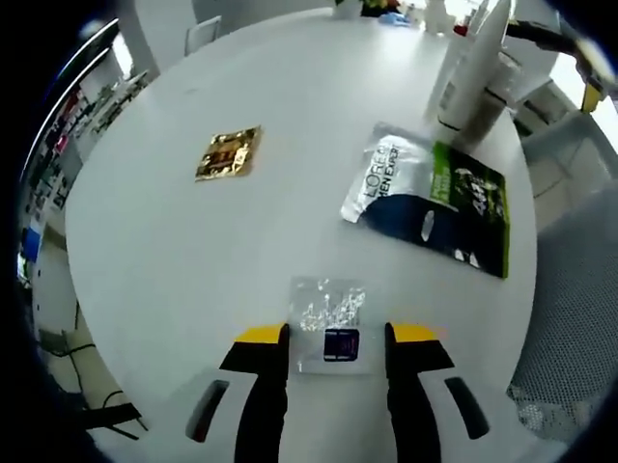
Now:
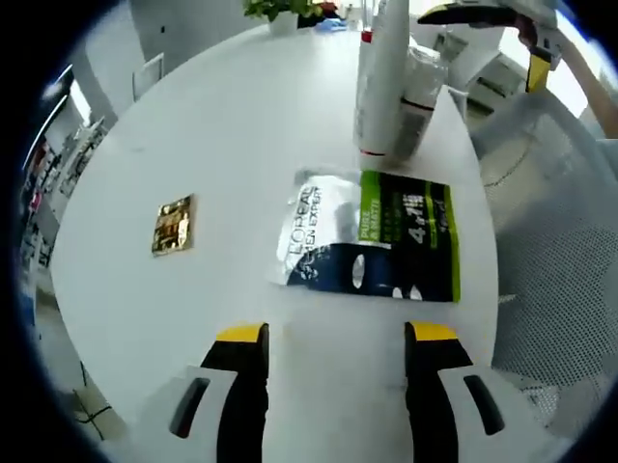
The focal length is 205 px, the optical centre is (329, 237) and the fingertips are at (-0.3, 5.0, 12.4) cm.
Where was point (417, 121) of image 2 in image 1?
[492, 110]
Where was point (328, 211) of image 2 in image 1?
[404, 166]
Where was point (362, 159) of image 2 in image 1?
[435, 132]
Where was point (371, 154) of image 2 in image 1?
[448, 127]
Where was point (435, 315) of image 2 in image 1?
[487, 287]
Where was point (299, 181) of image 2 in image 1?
[377, 135]
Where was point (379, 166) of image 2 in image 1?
[451, 141]
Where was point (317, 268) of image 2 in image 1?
[388, 214]
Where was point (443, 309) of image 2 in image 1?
[494, 282]
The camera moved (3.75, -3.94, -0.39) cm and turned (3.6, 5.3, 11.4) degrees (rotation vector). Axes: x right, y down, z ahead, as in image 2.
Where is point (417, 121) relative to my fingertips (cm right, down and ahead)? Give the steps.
Same point in image 1: (492, 110)
Lens distortion: too large to triangulate
Depth by eye ≈ 13.3 cm
Right of the camera ≈ 7.0 cm
Down from the camera ≈ -9.3 cm
From the fingertips = (right, down, depth) − fingertips = (7.0, -9.3, 13.3) − (-0.3, 5.0, 12.4) = (7.3, -14.3, 0.9) cm
Between the fingers? no
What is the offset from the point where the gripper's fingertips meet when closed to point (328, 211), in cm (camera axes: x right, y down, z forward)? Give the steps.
Same point in image 1: (404, 166)
Lens distortion: too large to triangulate
Depth by eye ≈ 17.5 cm
Right of the camera = (x − centre x) × depth ÷ focal length = (328 − 329) × 17.5 ÷ 205 = -0.1 cm
Down from the camera = (y − centre y) × depth ÷ focal length = (211 − 237) × 17.5 ÷ 205 = -2.2 cm
From the fingertips = (right, down, depth) − fingertips = (-0.1, -2.2, 17.5) − (-0.3, 5.0, 12.4) = (0.2, -7.2, 5.1) cm
Between the fingers? no
